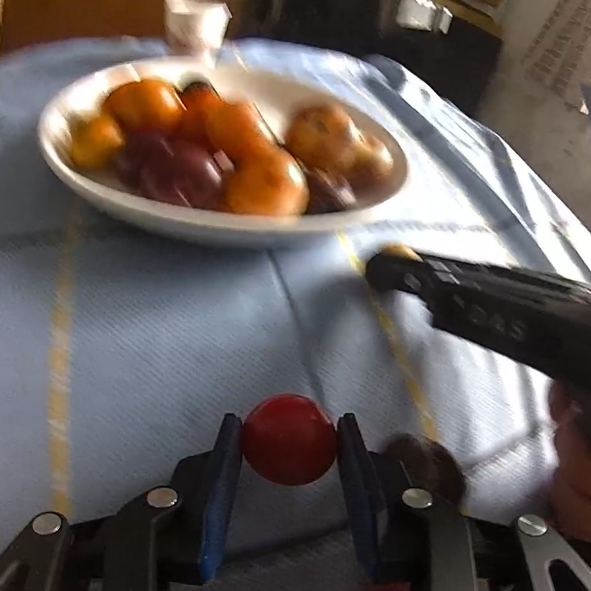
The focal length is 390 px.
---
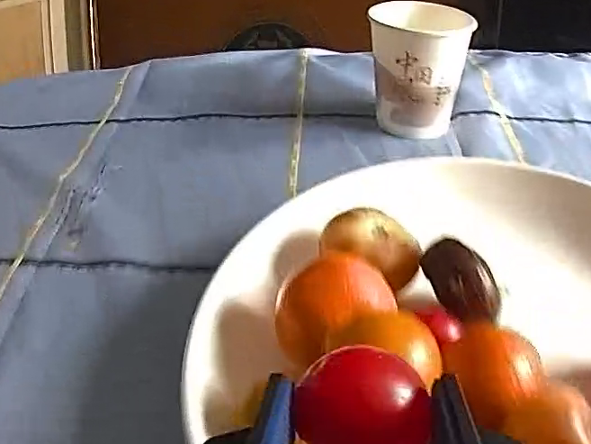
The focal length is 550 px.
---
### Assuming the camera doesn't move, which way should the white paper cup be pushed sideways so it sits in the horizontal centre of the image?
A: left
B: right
A

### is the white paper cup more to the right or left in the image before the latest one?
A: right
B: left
B

